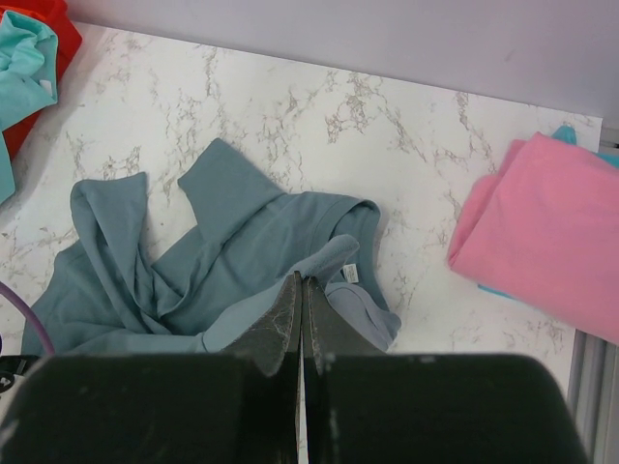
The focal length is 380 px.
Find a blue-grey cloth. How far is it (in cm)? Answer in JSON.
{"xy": [108, 302], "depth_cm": 51.5}
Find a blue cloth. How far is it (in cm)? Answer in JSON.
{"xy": [29, 43], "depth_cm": 58.4}
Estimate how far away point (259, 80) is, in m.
0.628
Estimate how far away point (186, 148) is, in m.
0.601
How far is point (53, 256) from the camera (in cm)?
56.8
